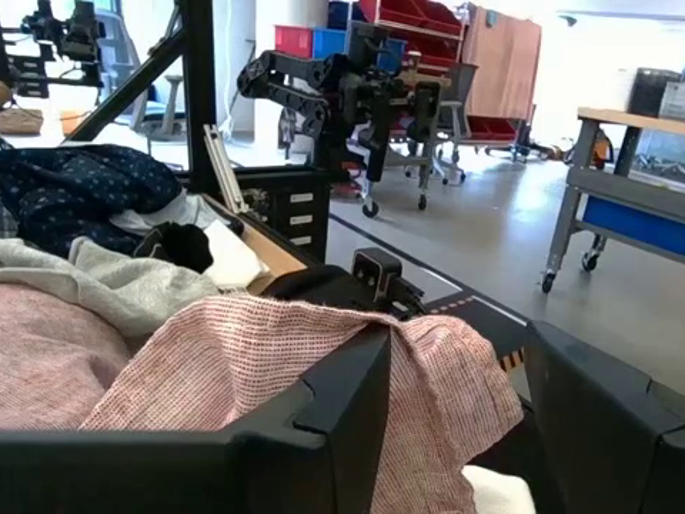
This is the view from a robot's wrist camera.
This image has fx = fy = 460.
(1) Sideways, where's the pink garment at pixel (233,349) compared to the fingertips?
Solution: Looks like 48 millimetres left.
